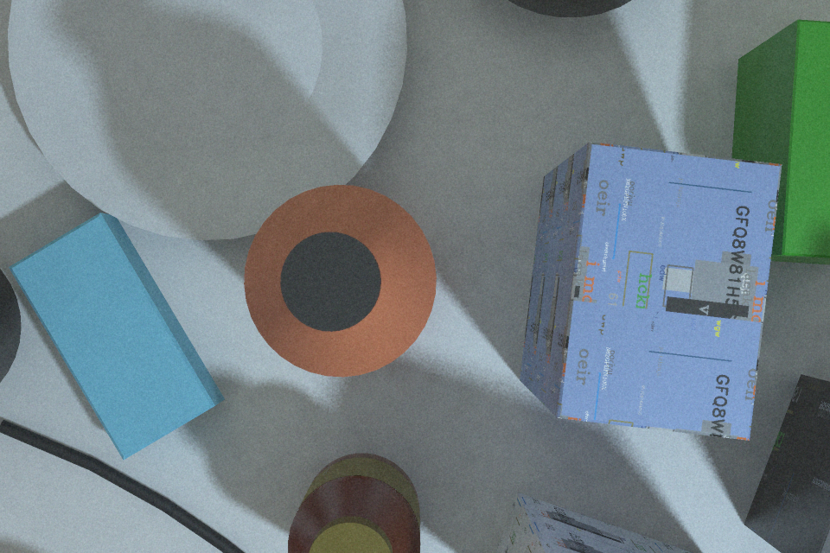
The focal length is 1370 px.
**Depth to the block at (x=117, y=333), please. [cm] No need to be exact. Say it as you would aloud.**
fifty-six centimetres

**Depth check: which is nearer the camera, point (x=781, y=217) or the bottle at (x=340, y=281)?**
the bottle at (x=340, y=281)

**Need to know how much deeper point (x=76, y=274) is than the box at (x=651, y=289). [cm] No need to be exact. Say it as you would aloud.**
twelve centimetres

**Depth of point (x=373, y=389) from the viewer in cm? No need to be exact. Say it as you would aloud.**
fifty-nine centimetres

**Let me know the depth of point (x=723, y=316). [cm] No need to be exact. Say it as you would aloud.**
forty-three centimetres

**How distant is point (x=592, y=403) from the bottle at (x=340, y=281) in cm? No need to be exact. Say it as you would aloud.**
nine centimetres

